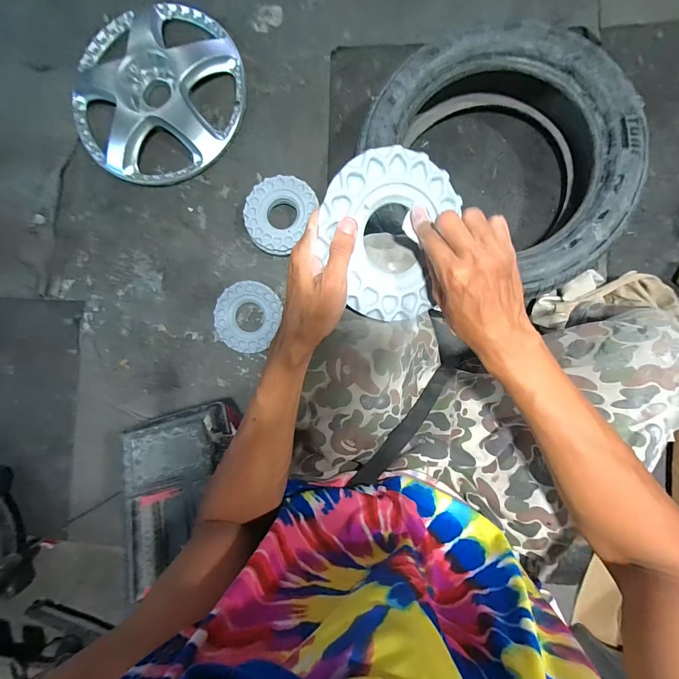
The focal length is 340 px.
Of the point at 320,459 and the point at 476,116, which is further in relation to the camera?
the point at 476,116

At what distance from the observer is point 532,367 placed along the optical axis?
30.6cm

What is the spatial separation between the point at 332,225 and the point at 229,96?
75.8 centimetres

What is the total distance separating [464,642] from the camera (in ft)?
0.80

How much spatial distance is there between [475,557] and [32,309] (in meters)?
1.16

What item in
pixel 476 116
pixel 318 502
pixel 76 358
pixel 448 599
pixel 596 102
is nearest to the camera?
pixel 448 599

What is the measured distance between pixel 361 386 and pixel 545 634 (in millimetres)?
254

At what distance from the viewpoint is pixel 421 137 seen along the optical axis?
76.8 centimetres

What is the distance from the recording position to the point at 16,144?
99.8cm

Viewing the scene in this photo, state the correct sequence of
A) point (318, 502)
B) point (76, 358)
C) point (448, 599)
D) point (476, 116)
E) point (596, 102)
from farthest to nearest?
1. point (76, 358)
2. point (476, 116)
3. point (596, 102)
4. point (318, 502)
5. point (448, 599)

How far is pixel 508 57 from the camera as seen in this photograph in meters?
0.62

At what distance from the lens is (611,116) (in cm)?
58.4

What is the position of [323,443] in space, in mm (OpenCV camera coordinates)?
(-17, 118, 377)

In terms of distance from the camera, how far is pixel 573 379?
37.0cm

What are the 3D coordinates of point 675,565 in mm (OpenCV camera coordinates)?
(251, 169, 241)

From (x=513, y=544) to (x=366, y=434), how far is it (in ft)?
0.69

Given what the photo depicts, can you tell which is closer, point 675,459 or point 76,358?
point 675,459

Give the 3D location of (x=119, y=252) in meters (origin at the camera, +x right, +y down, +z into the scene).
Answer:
(-0.551, -0.218, 0.863)

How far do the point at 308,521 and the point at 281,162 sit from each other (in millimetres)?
799

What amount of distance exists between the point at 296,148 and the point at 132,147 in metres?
0.39

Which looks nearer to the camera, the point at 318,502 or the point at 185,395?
the point at 318,502

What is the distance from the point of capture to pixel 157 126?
812 millimetres

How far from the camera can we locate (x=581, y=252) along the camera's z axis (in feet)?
1.88
